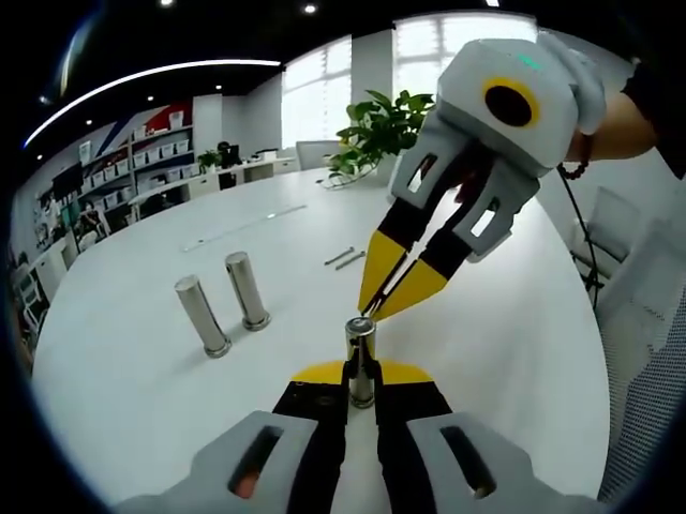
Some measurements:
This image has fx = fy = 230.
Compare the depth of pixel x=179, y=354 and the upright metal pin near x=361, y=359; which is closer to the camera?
the upright metal pin near x=361, y=359

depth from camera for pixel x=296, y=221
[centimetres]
approx. 41.4 centimetres

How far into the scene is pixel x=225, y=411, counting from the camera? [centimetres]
approx. 10.5 centimetres

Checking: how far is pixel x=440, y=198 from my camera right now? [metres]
approx. 0.120 metres

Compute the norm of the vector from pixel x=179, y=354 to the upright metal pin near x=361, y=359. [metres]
approx. 0.160 metres

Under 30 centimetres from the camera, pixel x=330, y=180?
no

